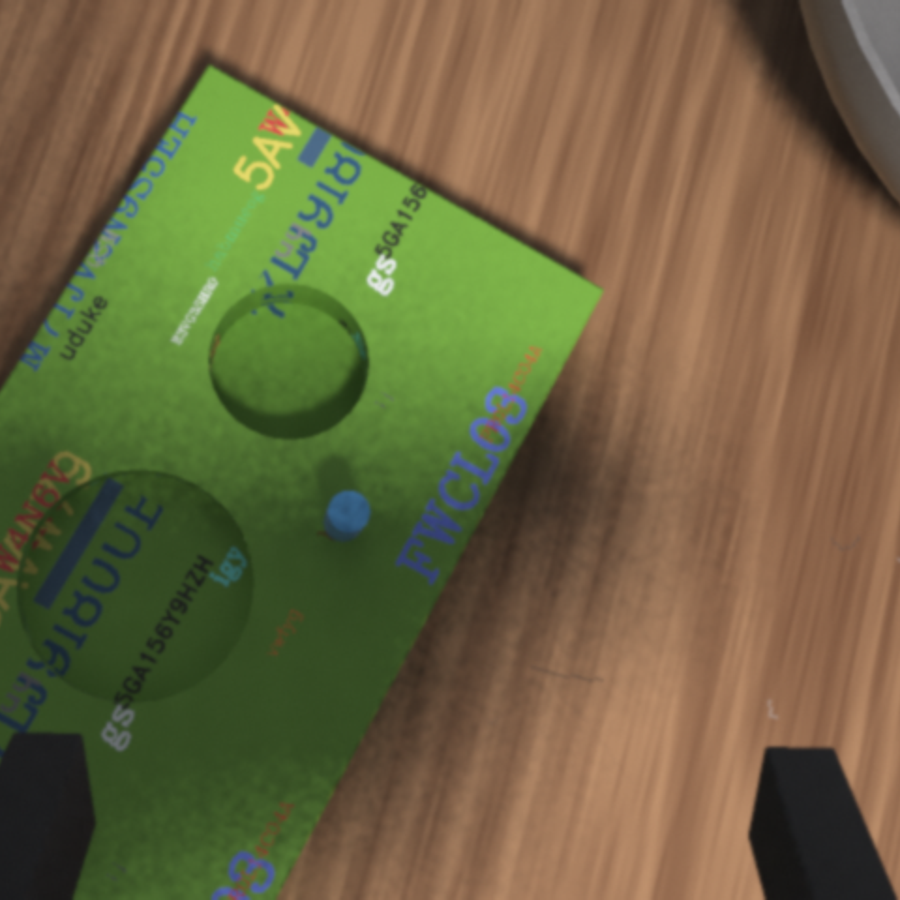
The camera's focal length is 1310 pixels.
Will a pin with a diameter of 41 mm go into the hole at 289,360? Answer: No.
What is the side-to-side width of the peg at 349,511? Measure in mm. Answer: 6 mm.
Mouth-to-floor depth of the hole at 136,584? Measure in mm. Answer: 5 mm.
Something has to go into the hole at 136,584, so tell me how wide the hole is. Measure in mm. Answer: 37 mm.
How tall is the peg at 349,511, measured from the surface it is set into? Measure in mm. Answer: 14 mm.
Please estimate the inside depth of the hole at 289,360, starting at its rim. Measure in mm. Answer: 12 mm.
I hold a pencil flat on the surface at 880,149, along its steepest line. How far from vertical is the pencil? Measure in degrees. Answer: 17 deg.
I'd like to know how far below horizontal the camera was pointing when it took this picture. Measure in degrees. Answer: 77 deg.
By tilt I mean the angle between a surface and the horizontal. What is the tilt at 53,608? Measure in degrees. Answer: 0 deg.
